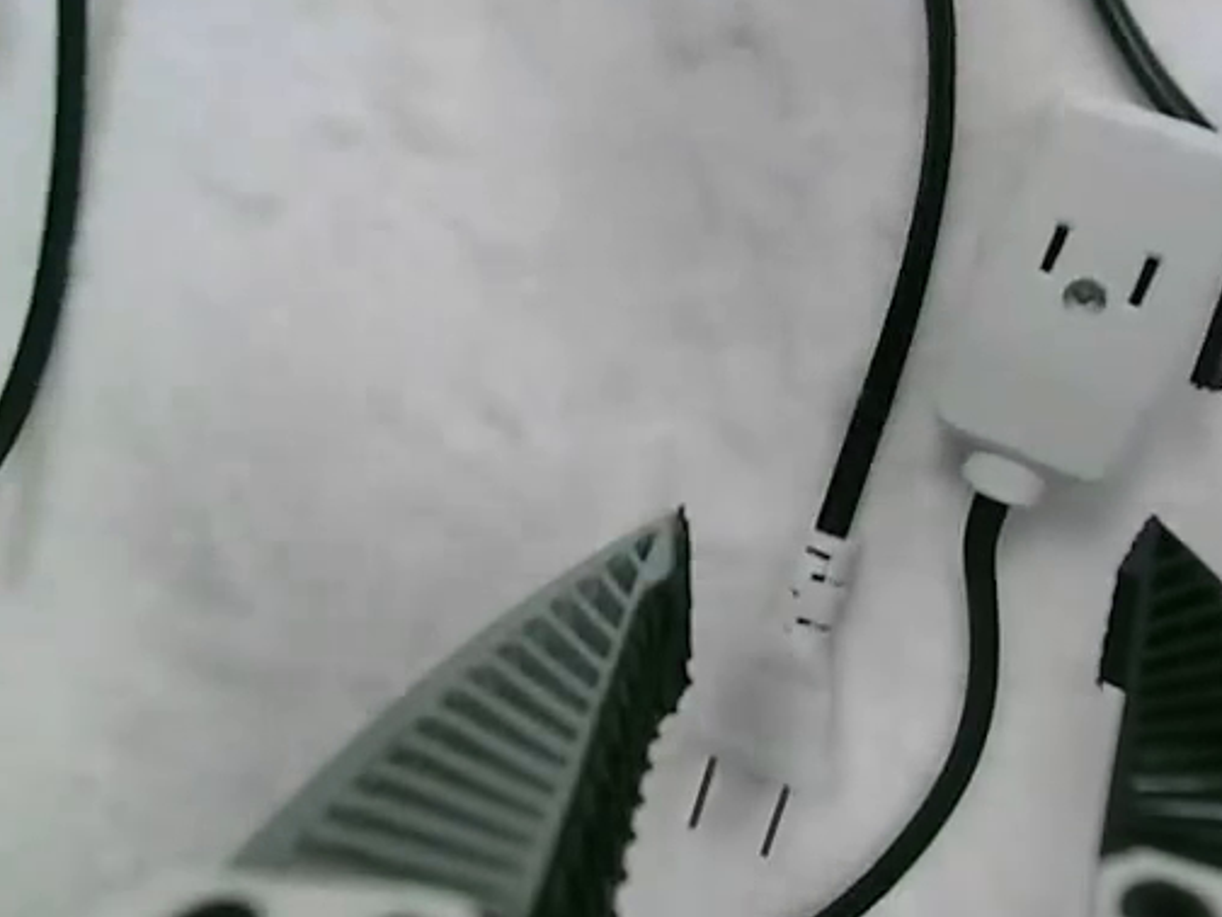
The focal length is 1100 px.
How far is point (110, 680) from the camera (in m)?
0.193
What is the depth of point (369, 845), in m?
0.083
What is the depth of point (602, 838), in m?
0.094
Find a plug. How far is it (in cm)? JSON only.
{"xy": [1101, 268], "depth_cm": 13.9}
